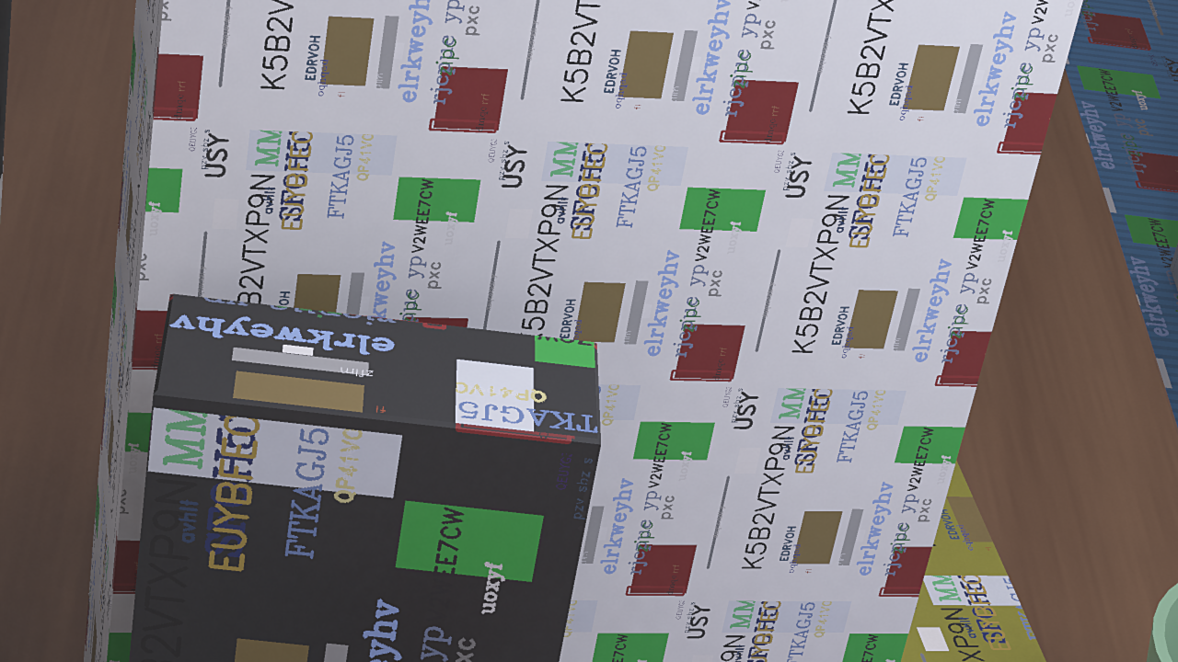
Which is the more distant of pixel (460, 593) and pixel (920, 638)?
pixel (920, 638)
Is pixel (1120, 643) farther from the camera than pixel (151, 644)?
yes
How far is pixel (920, 638) to pixel (892, 478), in centimetres? Roughly is fine. Write numbers in words.
fifteen centimetres
Give the depth of pixel (892, 478) relative to the camera. Use centimetres. Roughly is fine. Write numbers in words.
seventy-one centimetres
What depth does the camera see pixel (530, 606) at, in centimetres? Roughly is fine. Write numbers in words.
sixty-four centimetres
Checking: how far is pixel (302, 428) from my camera right now, in centimetres? Roughly is fine. Write numbers in words.
sixty-one centimetres
